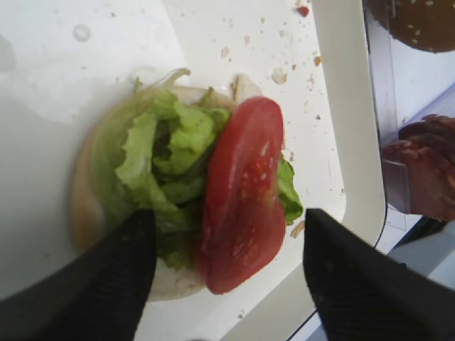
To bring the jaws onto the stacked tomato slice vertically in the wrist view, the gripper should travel 1 cm up.
